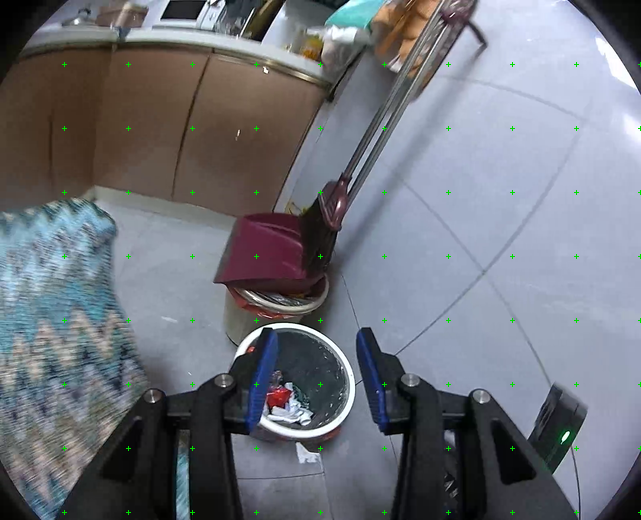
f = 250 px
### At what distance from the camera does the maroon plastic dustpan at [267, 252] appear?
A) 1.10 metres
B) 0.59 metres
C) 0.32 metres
B

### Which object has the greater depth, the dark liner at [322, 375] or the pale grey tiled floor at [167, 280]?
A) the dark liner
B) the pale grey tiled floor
B

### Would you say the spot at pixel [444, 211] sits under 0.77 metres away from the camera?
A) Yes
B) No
A

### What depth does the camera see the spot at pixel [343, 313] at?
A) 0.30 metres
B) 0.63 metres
B

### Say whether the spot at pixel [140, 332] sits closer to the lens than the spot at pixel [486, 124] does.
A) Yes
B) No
B

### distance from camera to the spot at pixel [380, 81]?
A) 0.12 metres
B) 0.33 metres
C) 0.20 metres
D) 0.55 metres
D

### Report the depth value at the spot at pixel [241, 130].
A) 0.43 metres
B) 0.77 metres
B

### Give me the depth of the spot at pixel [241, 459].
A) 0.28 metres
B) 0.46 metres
B

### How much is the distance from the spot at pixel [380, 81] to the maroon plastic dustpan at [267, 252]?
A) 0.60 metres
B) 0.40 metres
A

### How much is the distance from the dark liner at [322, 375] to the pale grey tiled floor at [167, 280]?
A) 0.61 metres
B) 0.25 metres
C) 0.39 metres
A

